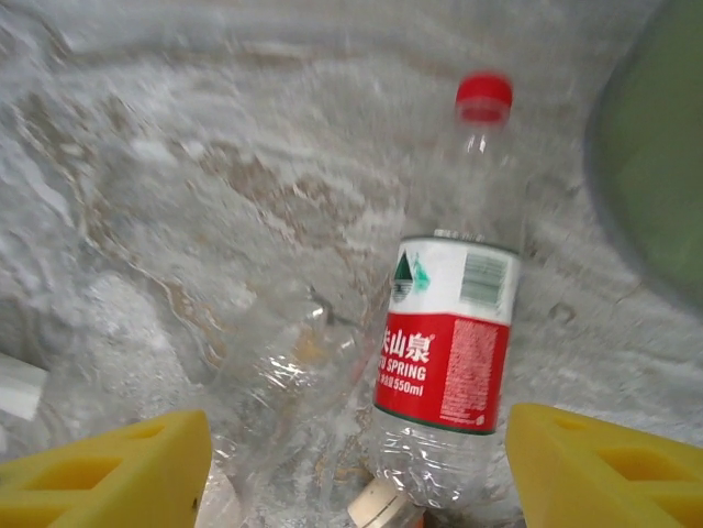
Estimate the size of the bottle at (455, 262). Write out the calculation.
True size ≈ 22.8 cm
Edges: (423, 506), (481, 72)
Size in the image = √((481 − 423)² + (506 − 72)²) = 438 px
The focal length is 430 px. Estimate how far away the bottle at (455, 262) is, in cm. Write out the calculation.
Depth = focal length × true size / size in the image = 430 × 22.8 / 438 = 22.4 cm
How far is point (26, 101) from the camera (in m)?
0.32
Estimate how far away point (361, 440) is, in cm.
25.8
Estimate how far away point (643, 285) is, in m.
0.26
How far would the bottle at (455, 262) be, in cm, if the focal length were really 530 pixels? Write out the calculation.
Depth = focal length × true size / size in the image = 530 × 22.8 / 438 = 27.6 cm
